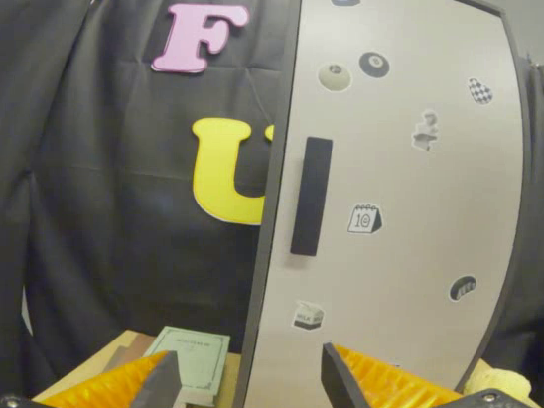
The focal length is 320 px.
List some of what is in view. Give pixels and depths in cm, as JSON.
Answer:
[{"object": "dark vertical handle", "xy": [311, 196], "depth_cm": 36.3}, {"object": "cabinet", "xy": [400, 210], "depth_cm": 38.1}]

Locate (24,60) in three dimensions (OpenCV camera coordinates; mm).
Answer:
(-771, -512, 667)

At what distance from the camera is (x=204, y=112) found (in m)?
0.904

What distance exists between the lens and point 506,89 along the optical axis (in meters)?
0.368

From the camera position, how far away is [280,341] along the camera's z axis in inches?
15.72

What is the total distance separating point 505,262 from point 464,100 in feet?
0.910

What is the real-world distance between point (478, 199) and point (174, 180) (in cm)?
76.7

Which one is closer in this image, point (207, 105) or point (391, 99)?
point (391, 99)

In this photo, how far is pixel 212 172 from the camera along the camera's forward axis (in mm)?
883

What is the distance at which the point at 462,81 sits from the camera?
369mm

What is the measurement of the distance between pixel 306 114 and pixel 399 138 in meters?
0.125

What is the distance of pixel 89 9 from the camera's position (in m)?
0.873

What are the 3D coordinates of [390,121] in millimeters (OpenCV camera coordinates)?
(154, -119, 376)

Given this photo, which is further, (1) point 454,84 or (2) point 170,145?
(2) point 170,145

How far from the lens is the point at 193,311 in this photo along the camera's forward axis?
2.919ft

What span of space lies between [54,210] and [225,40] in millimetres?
851

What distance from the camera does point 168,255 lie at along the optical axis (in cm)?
87.8

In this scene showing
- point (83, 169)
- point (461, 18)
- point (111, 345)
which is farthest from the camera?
point (83, 169)
